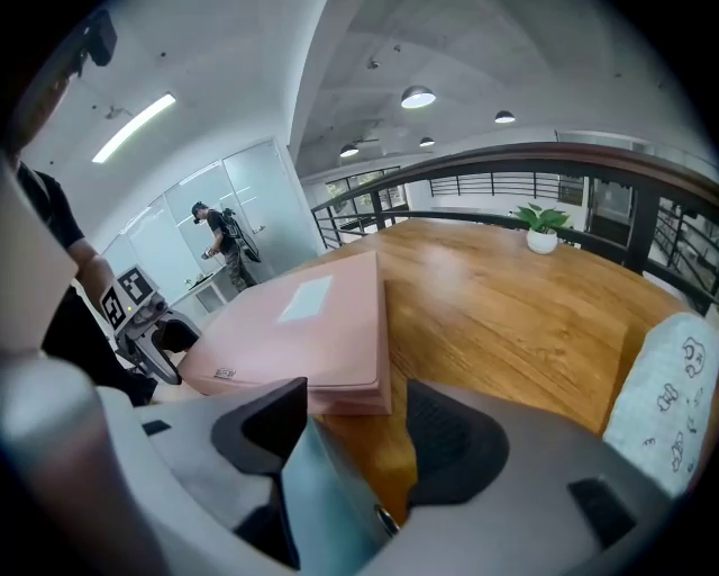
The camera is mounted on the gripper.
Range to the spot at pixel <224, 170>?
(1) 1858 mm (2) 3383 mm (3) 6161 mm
1

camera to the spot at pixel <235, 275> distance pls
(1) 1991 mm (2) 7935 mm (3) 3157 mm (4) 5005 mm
1

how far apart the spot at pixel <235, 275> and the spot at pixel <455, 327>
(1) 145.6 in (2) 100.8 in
2

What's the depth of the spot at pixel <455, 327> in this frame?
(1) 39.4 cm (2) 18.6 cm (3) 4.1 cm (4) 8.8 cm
2

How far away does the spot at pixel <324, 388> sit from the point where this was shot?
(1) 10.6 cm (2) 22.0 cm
1

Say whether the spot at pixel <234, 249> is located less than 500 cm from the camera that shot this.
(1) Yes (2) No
1

